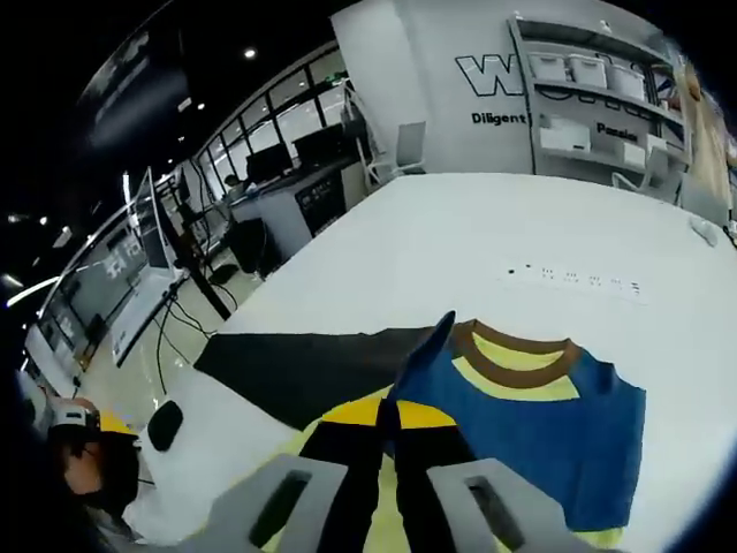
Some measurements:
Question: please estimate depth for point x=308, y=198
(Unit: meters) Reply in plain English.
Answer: Roughly 1.911 m.

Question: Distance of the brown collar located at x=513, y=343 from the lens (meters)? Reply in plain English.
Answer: Somewhere near 0.237 m.

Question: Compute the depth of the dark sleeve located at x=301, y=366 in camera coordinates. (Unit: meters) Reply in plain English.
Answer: I'd estimate 0.293 m.

